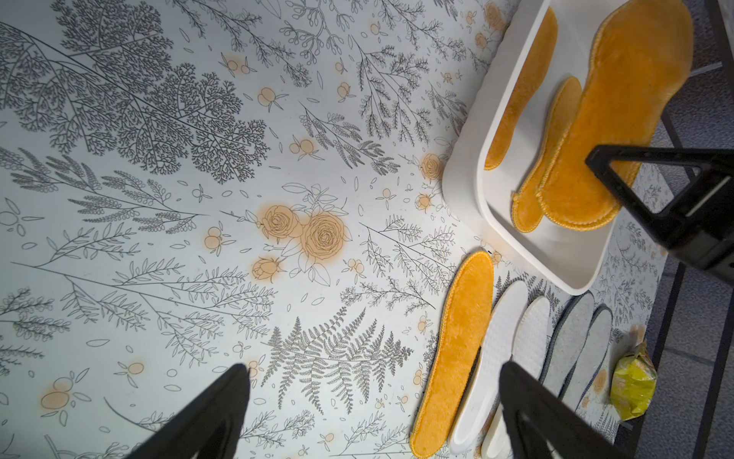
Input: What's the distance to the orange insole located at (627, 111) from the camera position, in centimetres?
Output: Its depth is about 20.4 centimetres.
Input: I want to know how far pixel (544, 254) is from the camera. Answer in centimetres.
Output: Estimated at 37.2 centimetres.
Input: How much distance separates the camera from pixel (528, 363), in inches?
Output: Approximately 15.1 inches.
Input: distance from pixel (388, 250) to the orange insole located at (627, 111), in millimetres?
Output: It comes to 225 millimetres.
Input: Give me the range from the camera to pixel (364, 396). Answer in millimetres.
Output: It's 271 millimetres away.
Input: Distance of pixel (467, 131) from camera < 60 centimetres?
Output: yep
